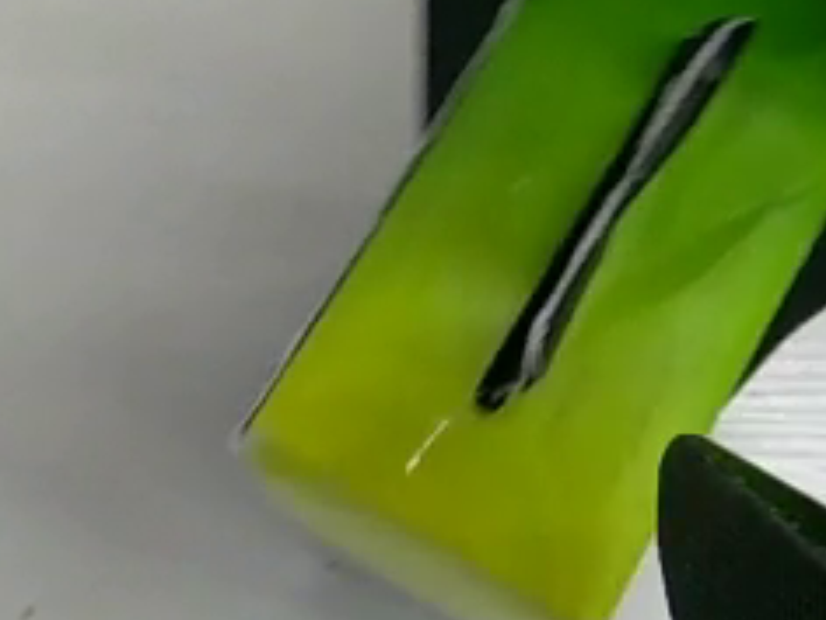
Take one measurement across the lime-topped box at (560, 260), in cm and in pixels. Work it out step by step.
True size ≈ 5.0 cm
Edges: (408, 176), (748, 363)
Size in pixels = √((748 − 408)² + (363 − 176)²) = 388 px
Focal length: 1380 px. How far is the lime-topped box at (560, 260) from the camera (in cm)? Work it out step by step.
Depth = focal length × true size ÷ size in pixels = 1380 × 5.0 ÷ 388 = 17.8 cm
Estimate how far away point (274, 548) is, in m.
0.357
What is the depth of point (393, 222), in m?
0.184
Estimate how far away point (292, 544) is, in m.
0.357
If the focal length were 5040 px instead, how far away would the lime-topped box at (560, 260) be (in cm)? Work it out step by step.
Depth = focal length × true size ÷ size in pixels = 5040 × 5.0 ÷ 388 = 64.9 cm
